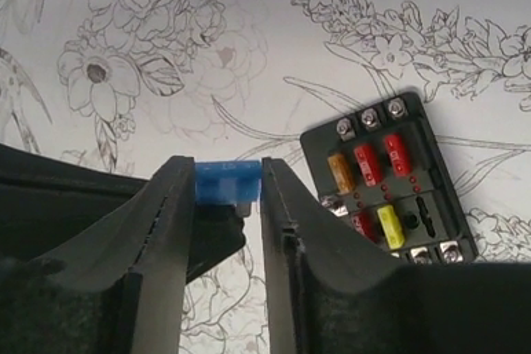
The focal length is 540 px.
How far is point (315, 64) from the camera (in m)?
0.300
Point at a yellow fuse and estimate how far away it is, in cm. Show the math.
Location: (391, 226)
Opposite edges: (384, 205), (398, 247)
Size in the image = √((398 - 384)² + (247 - 205)²) = 44 px
Physical size ≈ 2.0 cm
Depth = focal length × physical size / size in the image = 540 × 2.0 / 44 = 24.5 cm
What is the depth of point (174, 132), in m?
0.371
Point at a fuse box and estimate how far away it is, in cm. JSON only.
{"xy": [376, 164], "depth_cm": 25.5}
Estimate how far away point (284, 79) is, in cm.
31.4
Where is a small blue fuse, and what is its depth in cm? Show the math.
Location: (223, 183)
Opposite edges: (228, 161), (228, 204)
Size in the image = 204 - 161 = 43 px
Physical size ≈ 1.2 cm
Depth = focal length × physical size / size in the image = 540 × 1.2 / 43 = 15.1 cm
